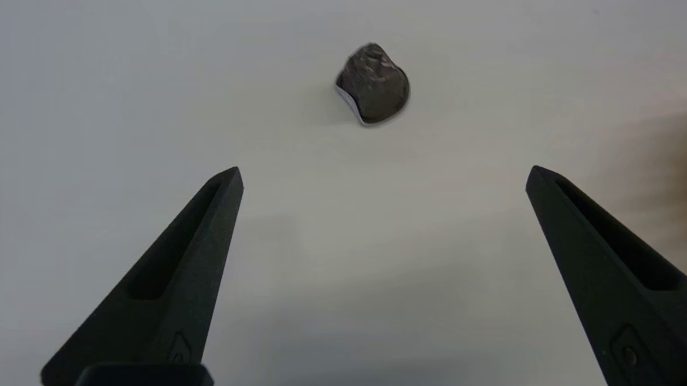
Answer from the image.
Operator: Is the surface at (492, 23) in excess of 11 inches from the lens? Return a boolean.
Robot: false
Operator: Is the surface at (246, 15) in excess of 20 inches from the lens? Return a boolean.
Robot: false
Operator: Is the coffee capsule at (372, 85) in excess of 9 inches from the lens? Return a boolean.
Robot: false
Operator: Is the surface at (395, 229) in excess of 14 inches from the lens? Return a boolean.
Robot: false
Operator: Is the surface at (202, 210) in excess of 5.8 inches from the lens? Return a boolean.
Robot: false
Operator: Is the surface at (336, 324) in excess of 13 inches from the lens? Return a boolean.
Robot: false
